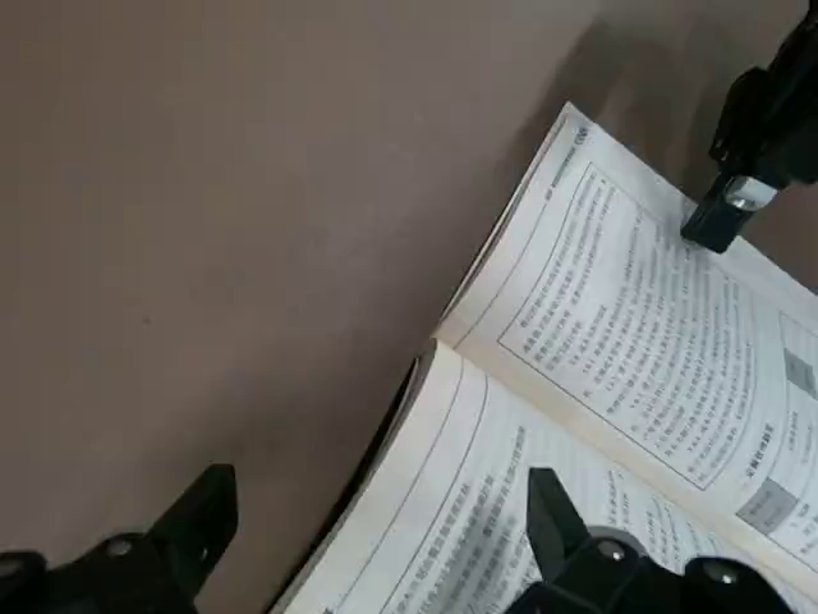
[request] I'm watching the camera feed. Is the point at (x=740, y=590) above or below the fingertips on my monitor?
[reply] Below.
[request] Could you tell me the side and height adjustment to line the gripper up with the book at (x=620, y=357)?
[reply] 10.0 cm to the right, 2.3 cm up.
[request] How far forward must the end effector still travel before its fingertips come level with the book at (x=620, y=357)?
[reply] Around 6.9 cm.
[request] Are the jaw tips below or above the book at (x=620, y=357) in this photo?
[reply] Below.
